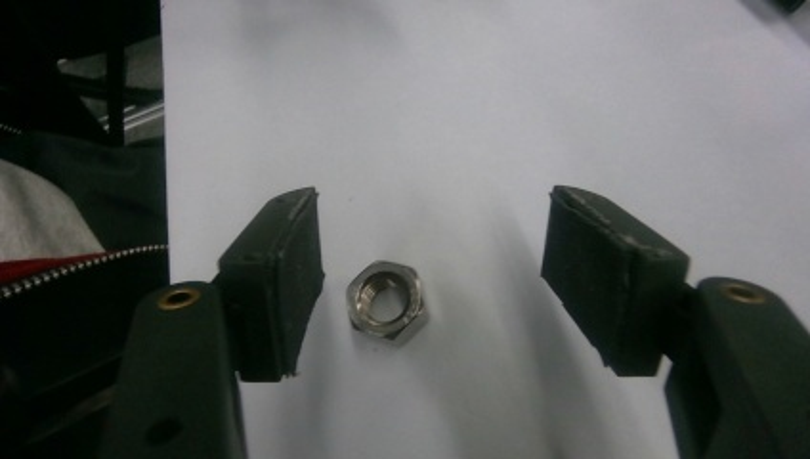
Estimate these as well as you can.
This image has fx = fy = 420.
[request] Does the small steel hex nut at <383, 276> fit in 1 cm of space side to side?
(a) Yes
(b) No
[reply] (b)
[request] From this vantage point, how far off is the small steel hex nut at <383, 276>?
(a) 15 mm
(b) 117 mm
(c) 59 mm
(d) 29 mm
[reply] (b)
